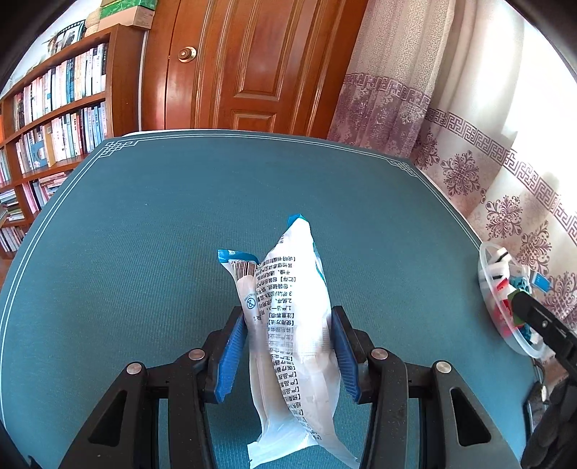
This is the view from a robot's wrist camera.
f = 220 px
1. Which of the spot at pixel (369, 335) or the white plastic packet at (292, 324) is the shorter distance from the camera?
the white plastic packet at (292, 324)
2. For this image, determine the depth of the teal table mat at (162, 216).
approximately 20.7 cm
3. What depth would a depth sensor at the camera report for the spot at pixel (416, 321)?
approximately 18.6 cm
